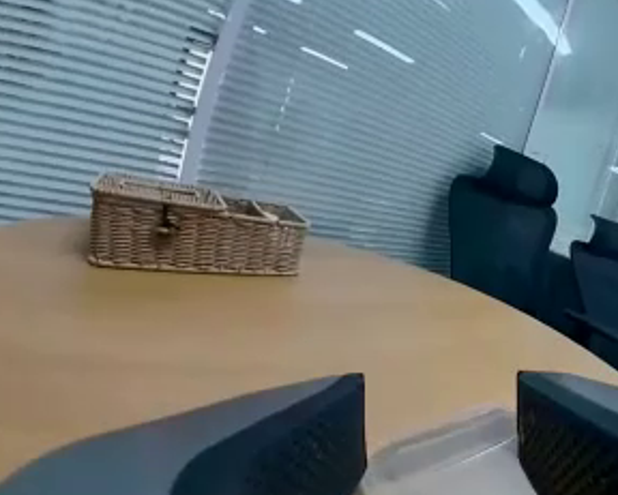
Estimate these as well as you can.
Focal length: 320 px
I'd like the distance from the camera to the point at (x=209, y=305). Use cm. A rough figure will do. 44cm
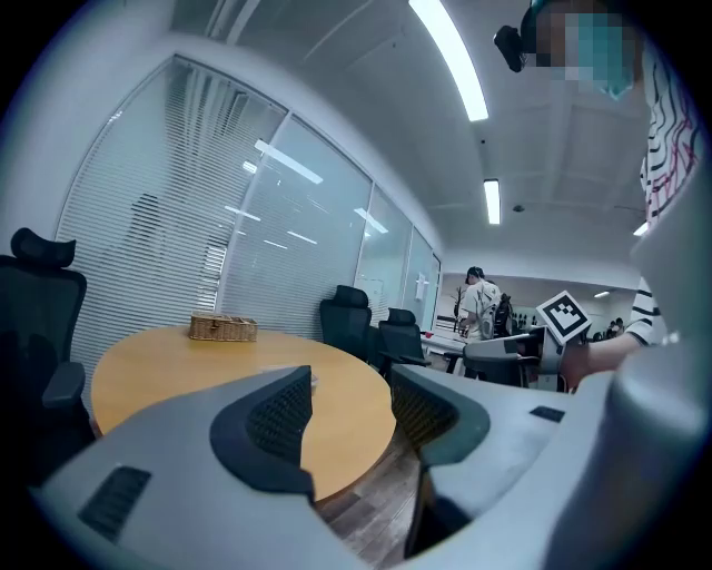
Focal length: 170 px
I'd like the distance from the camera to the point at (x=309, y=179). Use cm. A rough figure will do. 123cm
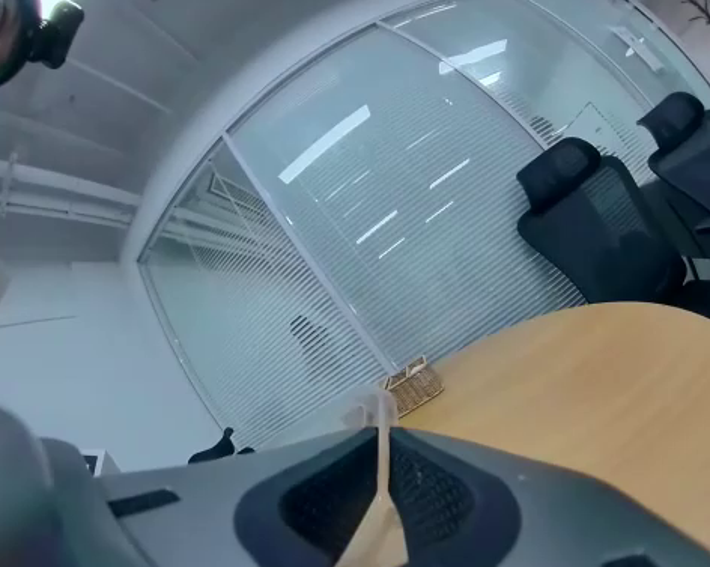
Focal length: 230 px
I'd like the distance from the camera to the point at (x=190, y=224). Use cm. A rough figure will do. 126cm
